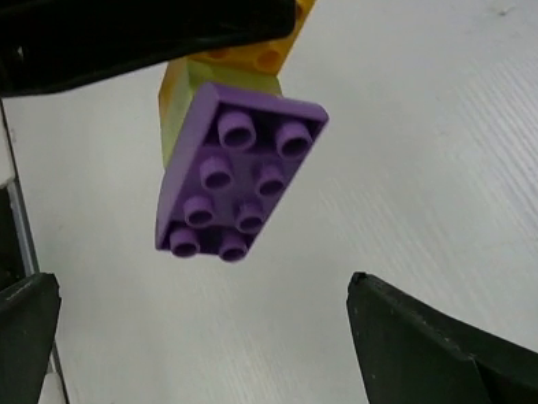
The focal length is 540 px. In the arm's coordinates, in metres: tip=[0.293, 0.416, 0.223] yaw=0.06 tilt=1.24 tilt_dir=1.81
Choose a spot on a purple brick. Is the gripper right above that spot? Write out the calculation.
Purple brick: at (240, 171)
Spot straight below the gripper: (375, 345)
Offset right in the image ~ 0.016 m, ignoring height (the point only appears left of the landing spot because of the viewpoint)
Offset up in the image ~ 0.028 m
Image right, in the arm's axes = (cos(yaw), sin(yaw)) = (cos(0.06), sin(0.06)) = (0.998, 0.060)
Image up, in the arm's axes = (-sin(yaw), cos(yaw)) = (-0.060, 0.998)
Move = offset right * image right + offset up * image up = 0.016 * (0.998, 0.060) + 0.028 * (-0.060, 0.998) = (0.014, 0.029) m
Goal = tip + move = (0.293, 0.416) + (0.014, 0.029) = (0.307, 0.445) m
Distance to move = sqrt(0.014**2 + 0.029**2) = 0.032 m
Lined up (within 0.02 m)? 0.032 >= 0.02, so no
